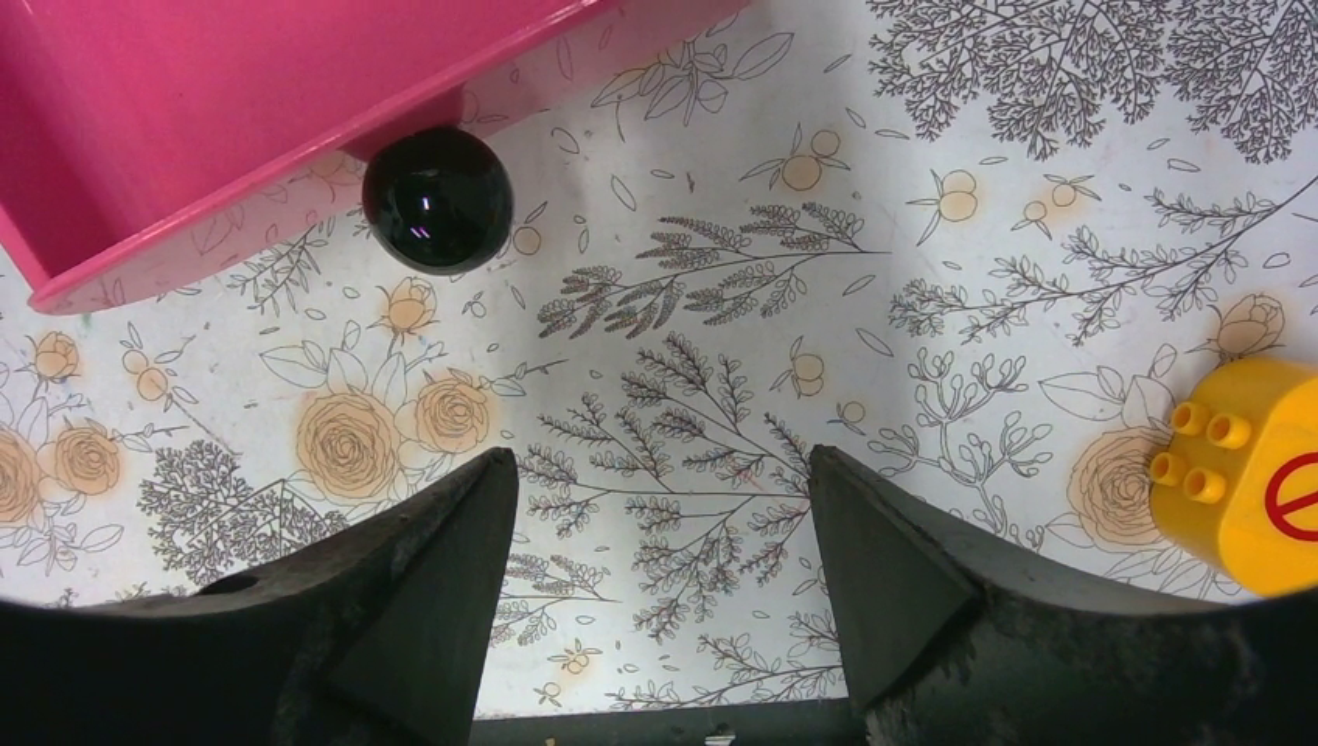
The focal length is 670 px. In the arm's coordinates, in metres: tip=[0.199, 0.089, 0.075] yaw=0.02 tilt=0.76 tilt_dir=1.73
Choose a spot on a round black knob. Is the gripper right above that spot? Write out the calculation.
Round black knob: at (437, 187)
Spot straight below the gripper: (693, 409)
Error right in the picture ≈ -0.043 m
Error up in the picture ≈ 0.058 m
Picture right, in the arm's axes = (cos(yaw), sin(yaw)) = (cos(0.02), sin(0.02)) = (1.000, 0.020)
Picture up, in the arm's axes = (-sin(yaw), cos(yaw)) = (-0.020, 1.000)
Move = error right · picture right + error up · picture up = -0.043 · (1.000, 0.020) + 0.058 · (-0.020, 1.000) = (-0.044, 0.057) m
Goal = tip + move = (0.199, 0.089) + (-0.044, 0.057) = (0.155, 0.146) m
Distance to move = √((-0.044)² + 0.057²) = 0.072 m
Lined up (within 0.02 m)? 0.072 ≥ 0.02, so no
